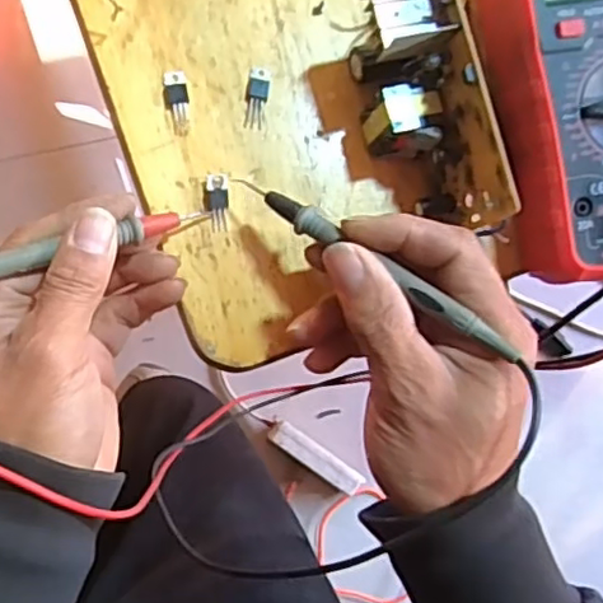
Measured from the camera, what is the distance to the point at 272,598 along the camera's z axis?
0.547 metres

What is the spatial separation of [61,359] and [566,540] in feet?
2.748

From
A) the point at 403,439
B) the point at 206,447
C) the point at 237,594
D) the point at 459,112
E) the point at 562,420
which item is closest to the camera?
the point at 403,439

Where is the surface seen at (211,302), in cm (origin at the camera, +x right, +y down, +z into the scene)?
(-4.2, 0.0, 35.5)

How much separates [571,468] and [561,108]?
0.711 m

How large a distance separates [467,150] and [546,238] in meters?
0.059

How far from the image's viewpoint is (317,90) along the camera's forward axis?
37.7 cm

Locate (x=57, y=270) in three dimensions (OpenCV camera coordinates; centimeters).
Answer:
(-9.9, -1.3, 30.5)

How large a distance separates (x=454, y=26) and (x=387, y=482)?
7.71 inches

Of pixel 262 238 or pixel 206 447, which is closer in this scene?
pixel 262 238

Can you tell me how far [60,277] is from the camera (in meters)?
0.302

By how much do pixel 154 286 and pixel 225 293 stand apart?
1.33 inches

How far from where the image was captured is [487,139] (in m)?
0.330

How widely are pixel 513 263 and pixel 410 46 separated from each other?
125 mm

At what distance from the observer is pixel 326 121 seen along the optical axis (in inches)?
14.82

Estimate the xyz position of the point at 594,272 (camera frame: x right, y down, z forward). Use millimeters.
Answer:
(134, -13, 357)

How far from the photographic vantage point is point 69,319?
0.297m

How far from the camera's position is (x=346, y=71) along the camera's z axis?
377 mm

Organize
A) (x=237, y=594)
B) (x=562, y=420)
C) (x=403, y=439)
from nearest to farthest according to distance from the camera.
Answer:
(x=403, y=439)
(x=237, y=594)
(x=562, y=420)

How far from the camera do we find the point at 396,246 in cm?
31.6

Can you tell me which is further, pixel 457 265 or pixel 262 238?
pixel 262 238

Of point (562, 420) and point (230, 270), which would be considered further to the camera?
point (562, 420)

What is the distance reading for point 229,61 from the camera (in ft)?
1.212
